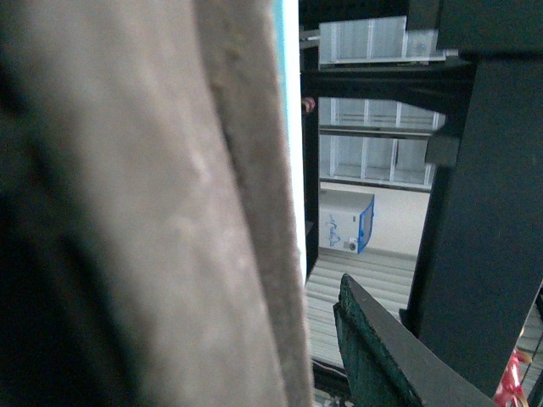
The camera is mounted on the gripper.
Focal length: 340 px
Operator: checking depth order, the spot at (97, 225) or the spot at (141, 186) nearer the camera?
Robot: The spot at (141, 186).
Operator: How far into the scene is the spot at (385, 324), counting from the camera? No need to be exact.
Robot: 8 centimeters.
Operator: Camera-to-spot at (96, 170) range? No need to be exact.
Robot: 8 centimeters.
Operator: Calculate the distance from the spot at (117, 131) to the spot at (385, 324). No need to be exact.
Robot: 7 centimeters.
